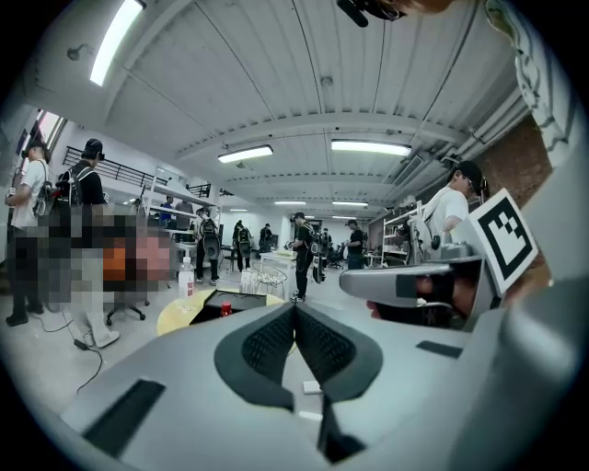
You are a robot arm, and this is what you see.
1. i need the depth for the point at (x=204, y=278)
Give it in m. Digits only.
2.79
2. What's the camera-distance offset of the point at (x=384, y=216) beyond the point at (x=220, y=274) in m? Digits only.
1.35
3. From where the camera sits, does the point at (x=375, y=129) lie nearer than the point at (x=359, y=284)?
no
